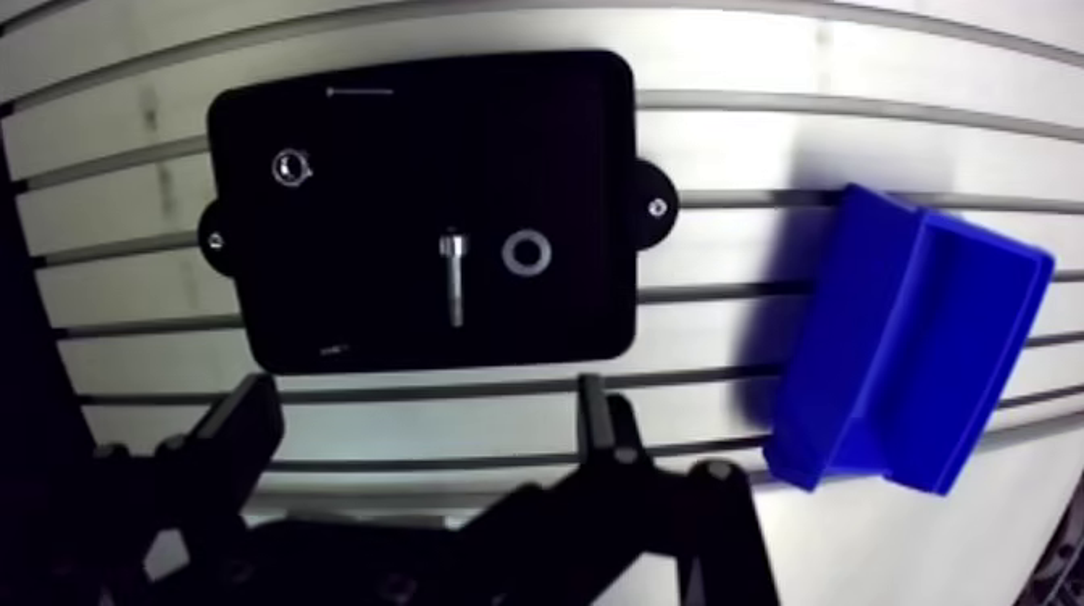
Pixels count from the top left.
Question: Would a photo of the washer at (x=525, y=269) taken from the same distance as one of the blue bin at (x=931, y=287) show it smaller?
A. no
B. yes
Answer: B.

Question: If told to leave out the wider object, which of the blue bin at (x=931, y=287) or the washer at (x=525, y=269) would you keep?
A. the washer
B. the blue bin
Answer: A.

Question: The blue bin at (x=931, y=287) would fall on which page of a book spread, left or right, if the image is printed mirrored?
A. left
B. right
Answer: A.

